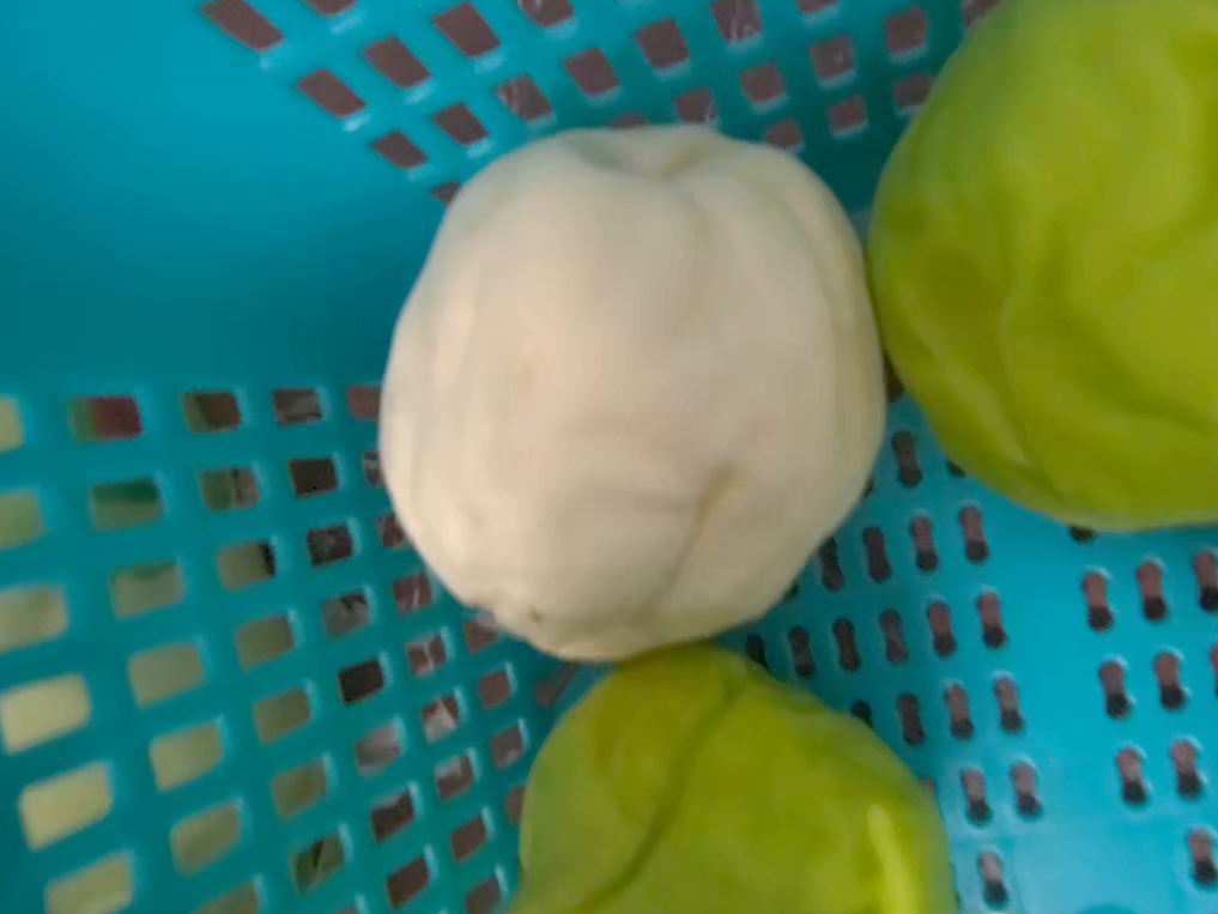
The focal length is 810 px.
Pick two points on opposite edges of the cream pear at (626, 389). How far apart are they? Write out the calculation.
Physical size ≈ 6.5 cm
Opposite edges: (380, 435), (878, 342)
Size in pixels = sqrt((878 - 380)^2 + (435 - 342)^2) = 507 px
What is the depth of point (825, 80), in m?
0.122
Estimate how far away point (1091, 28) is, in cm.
8.1
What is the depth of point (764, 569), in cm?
10.7
